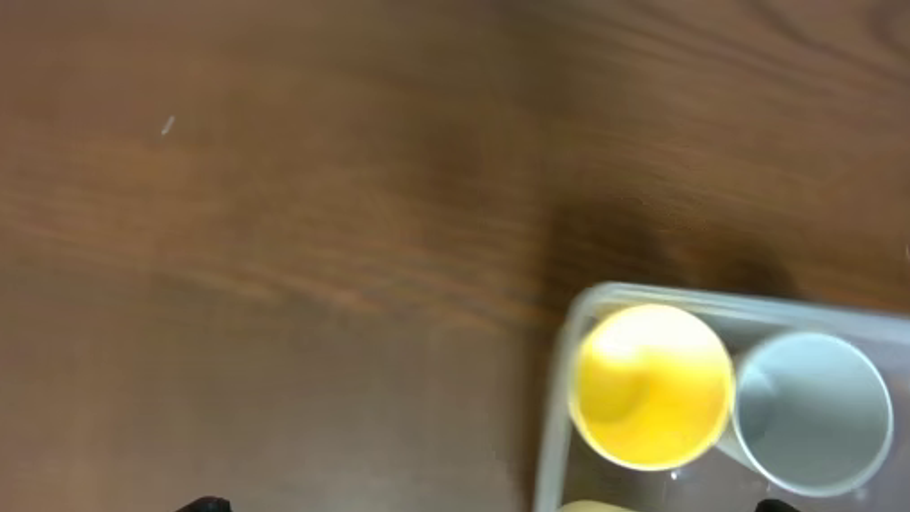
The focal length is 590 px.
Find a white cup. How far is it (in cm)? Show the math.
Location: (810, 428)
Opposite edges: (793, 490), (830, 337)
Apparent size = sqrt((830 - 793)**2 + (490 - 337)**2) = 157 px
True size ~ 7.7 cm
Depth = focal length * true size / apparent size = 590 * 7.7 / 157 = 28.9 cm
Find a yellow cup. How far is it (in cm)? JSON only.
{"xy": [650, 397], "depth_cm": 34.3}
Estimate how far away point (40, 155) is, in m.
0.345
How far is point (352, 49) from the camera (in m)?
0.363
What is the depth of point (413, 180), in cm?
36.0
